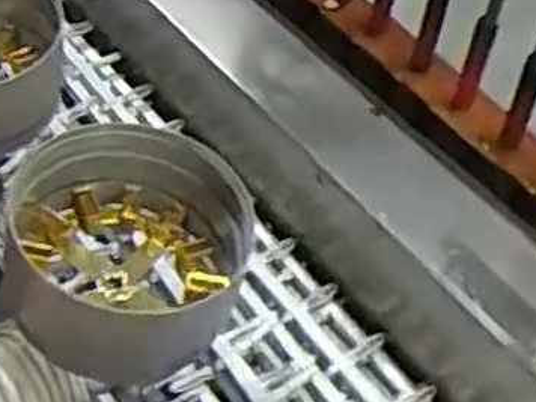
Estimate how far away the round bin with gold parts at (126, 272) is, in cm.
57.7
